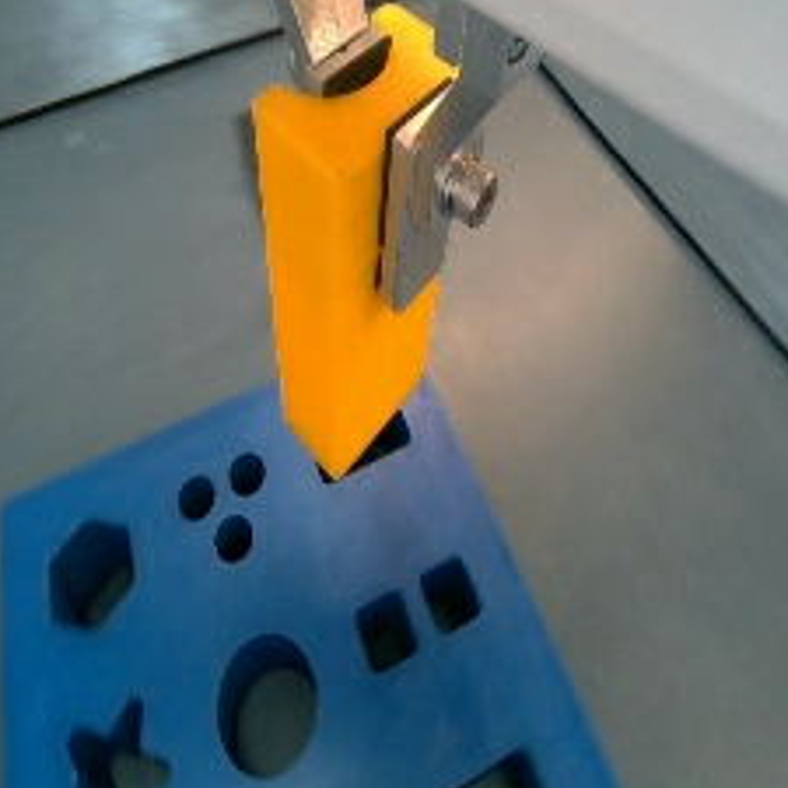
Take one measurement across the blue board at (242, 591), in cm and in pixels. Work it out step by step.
Physical size ≈ 24.3 cm
Endpoints: (1, 591), (523, 591)
Size in pixels = 523 − 1 = 522 px
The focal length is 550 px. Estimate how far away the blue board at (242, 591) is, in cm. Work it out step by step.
Depth = focal length × physical size ÷ size in pixels = 550 × 24.3 ÷ 522 = 25.6 cm
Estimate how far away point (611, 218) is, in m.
0.43
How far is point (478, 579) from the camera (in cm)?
25.3
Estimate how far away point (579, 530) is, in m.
0.31
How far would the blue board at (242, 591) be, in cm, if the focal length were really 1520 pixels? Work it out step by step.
Depth = focal length × physical size ÷ size in pixels = 1520 × 24.3 ÷ 522 = 70.8 cm
